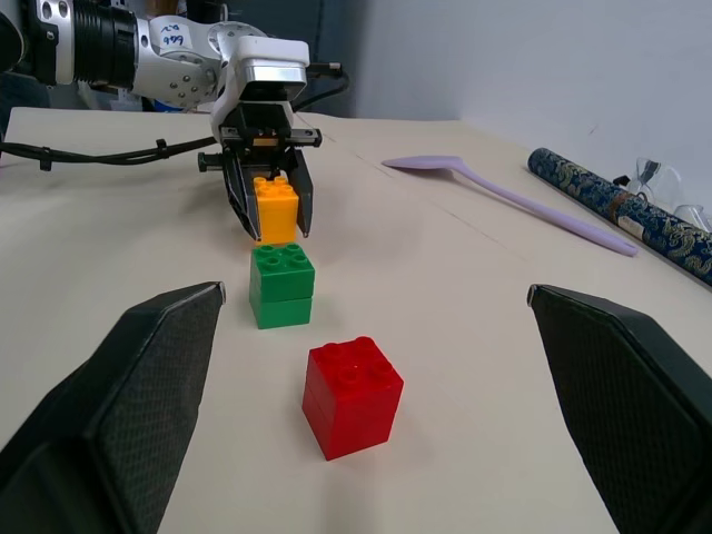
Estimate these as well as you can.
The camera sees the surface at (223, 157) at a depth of 32.7 cm.
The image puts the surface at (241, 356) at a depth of 23.1 cm.
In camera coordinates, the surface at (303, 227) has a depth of 31.5 cm.
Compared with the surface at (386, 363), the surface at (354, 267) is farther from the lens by 14.2 cm.
